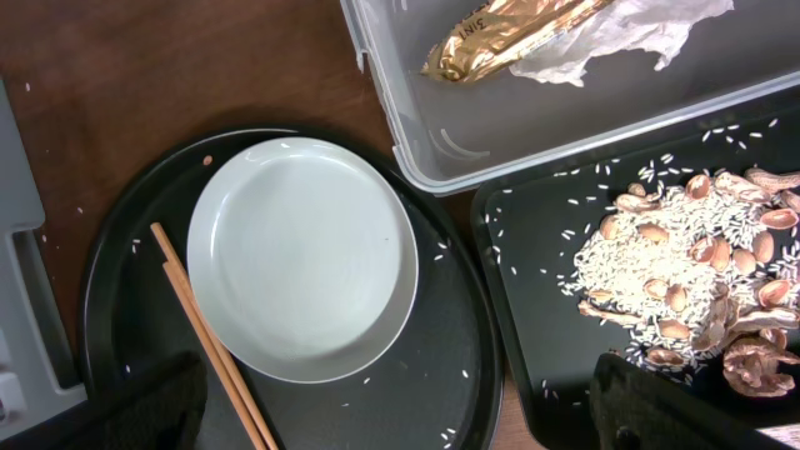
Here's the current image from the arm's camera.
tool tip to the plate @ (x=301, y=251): 24.0 cm
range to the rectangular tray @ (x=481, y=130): 28.9 cm
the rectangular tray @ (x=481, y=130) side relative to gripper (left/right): right
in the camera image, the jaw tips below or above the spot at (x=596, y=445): above
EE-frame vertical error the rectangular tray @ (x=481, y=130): up 1.2 cm
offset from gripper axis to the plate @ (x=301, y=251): left 7.7 cm and down 8.3 cm
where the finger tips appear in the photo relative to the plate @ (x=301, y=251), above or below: below
